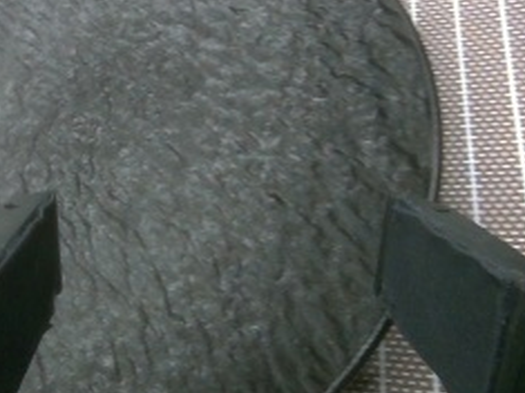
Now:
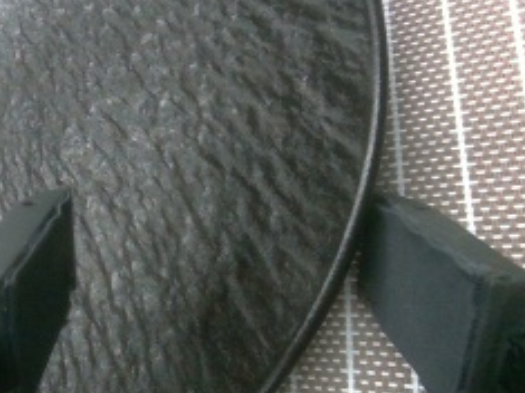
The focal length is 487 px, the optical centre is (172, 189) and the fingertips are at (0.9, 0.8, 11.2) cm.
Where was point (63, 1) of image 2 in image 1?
[125, 33]
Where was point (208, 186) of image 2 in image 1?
[270, 217]
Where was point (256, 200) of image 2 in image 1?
[320, 235]
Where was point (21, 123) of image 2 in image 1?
[70, 136]
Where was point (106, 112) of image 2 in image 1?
[165, 140]
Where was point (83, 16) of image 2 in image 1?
[146, 51]
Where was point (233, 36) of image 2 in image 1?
[298, 96]
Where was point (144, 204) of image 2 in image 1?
[203, 226]
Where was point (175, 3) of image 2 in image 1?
[242, 58]
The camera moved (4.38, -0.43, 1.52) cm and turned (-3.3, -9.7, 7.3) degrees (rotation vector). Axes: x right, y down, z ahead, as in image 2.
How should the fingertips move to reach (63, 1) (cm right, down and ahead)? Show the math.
Match in image 1: (125, 33)
Lens distortion: small
With the camera's turn undone = (125, 33) rotated by (3.3, 9.7, -7.3) degrees = (186, 5)
Shift in x = 186 - 63 = 123 px
Pixels from centre = 186 - 172 = 14 px
Depth = (focal length * move right - pixels from centre * move ahead) / shift = (487 * 4.38 - 14 * 1.52) / 123 = (2133.06 - 21.28) / 123 = 2111.78 / 123 = 17.2 cm
Right of the camera = (x - centre x) * depth / focal length = (63 - 172) * 17.2 / 487 = -3.8 cm
Down from the camera = (y - centre y) * depth / focal length = (1 - 189) * 17.2 / 487 = -6.6 cm
From the fingertips = (right, down, depth) - fingertips = (-3.8, -6.6, 17.2) - (0.9, 0.8, 11.2) = (-4.7, -7.4, 6.0) cm
Between the fingers? no
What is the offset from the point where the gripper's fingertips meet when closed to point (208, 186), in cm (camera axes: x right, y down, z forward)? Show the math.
Match in image 1: (270, 217)
Lens distortion: small
With the camera's turn undone = (270, 217) rotated by (3.3, 9.7, -7.3) degrees = (360, 171)
Shift in x = 360 - 208 = 152 px
Pixels from centre = 360 - 172 = 188 px
Depth = (focal length * move right - pixels from centre * move ahead) / shift = (487 * 4.38 - 188 * 1.52) / 152 = (2133.06 - 285.76) / 152 = 1847.3 / 152 = 12.2 cm
Right of the camera = (x - centre x) * depth / focal length = (208 - 172) * 12.2 / 487 = 0.9 cm
Down from the camera = (y - centre y) * depth / focal length = (186 - 189) * 12.2 / 487 = -0.1 cm
From the fingertips = (right, down, depth) - fingertips = (0.9, -0.1, 12.2) - (0.9, 0.8, 11.2) = (0.0, -0.9, 1.0) cm
Between the fingers? maybe
